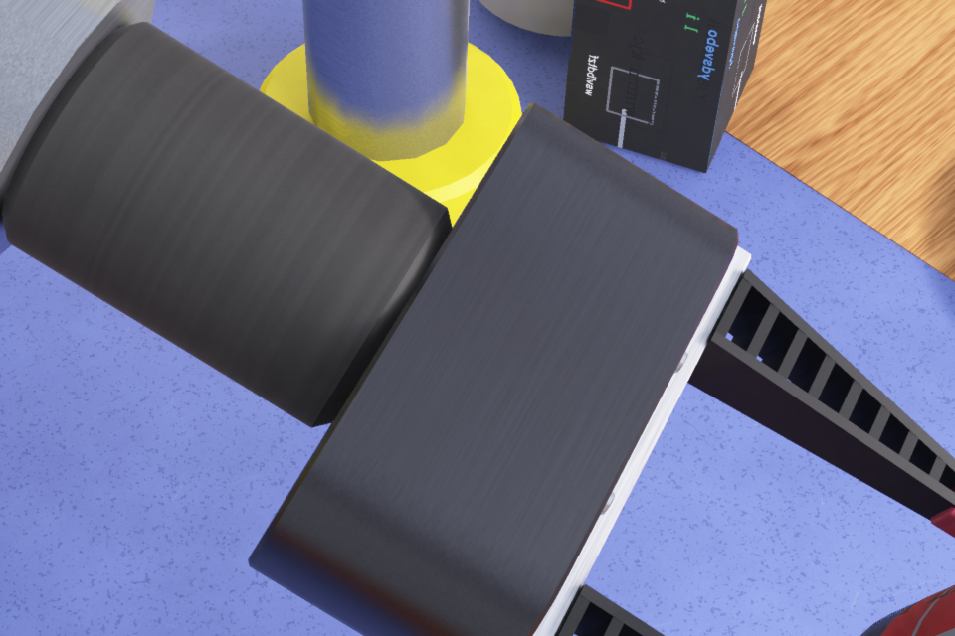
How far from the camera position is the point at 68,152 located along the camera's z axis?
340 mm

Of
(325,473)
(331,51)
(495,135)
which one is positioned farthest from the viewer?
(495,135)

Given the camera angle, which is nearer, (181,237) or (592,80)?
(181,237)

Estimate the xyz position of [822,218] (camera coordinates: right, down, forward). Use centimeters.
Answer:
(14.5, -4.2, 76.5)

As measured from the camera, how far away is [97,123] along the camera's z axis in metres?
0.340

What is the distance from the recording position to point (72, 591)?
639 millimetres

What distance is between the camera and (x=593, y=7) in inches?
28.90

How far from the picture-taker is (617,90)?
0.762 meters

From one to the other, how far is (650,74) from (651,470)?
17.2 cm

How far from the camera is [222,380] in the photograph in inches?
27.59

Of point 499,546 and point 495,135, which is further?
point 495,135

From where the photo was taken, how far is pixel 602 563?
65.3 centimetres

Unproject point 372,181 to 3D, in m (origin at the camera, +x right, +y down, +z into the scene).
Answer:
(-0.020, -0.027, 0.354)

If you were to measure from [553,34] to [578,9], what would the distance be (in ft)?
0.308

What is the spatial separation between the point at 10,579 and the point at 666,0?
0.332 meters

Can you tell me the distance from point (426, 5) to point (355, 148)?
79 millimetres

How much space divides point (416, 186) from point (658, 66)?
113 mm

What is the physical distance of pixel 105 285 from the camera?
0.352 m

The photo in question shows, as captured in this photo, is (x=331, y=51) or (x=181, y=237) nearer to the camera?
(x=181, y=237)

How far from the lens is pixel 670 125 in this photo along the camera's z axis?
76.5 centimetres

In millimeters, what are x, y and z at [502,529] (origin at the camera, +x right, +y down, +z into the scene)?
(5, 38, 331)

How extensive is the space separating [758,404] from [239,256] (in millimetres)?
117

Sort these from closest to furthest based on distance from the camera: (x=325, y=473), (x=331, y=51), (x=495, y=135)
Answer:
(x=325, y=473), (x=331, y=51), (x=495, y=135)
